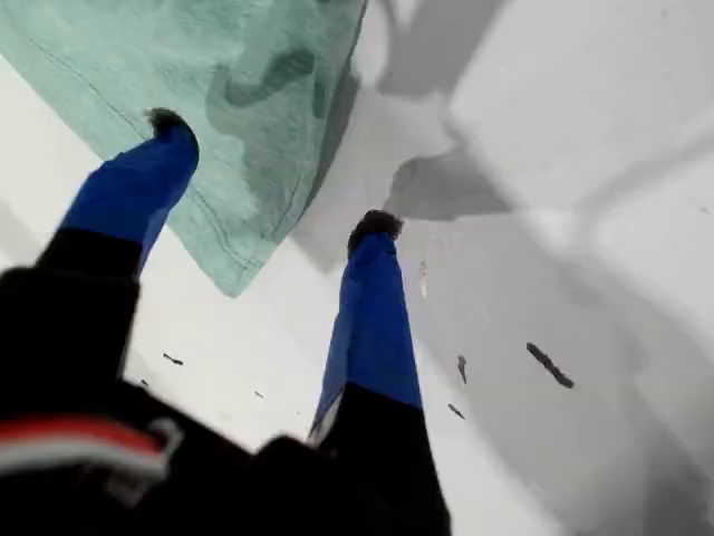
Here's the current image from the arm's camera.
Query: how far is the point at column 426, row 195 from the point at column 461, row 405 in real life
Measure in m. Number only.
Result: 0.076
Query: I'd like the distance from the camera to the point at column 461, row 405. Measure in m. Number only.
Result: 0.183
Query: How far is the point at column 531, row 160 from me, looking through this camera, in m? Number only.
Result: 0.130
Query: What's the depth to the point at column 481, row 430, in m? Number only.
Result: 0.185
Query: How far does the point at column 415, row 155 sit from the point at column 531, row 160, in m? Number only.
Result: 0.029
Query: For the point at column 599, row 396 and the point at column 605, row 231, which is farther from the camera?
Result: point at column 599, row 396
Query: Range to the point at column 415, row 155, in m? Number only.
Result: 0.142
